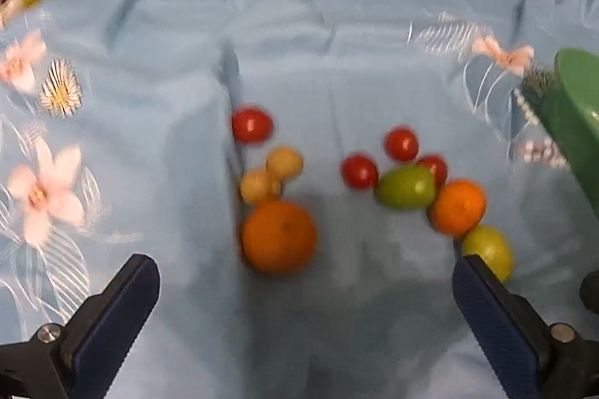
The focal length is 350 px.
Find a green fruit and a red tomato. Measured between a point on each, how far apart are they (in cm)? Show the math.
Green fruit: pixel (405, 186), depth ≈ 22.9 cm
Red tomato: pixel (252, 126), depth ≈ 25.6 cm
Difference in the image plane ≈ 11.4 cm
Depth difference = 25.6 - 22.9 = 2.7 cm
Straight-line distance = √(difference in the image plane² + depth difference²) = √(11.4² + 2.7²) = 11.7 cm
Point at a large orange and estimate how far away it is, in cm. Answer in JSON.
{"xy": [279, 236], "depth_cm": 19.0}
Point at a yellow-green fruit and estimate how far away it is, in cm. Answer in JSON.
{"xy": [490, 251], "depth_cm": 19.8}
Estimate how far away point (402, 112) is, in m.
0.310
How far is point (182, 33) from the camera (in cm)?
30.1
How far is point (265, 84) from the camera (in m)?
0.313
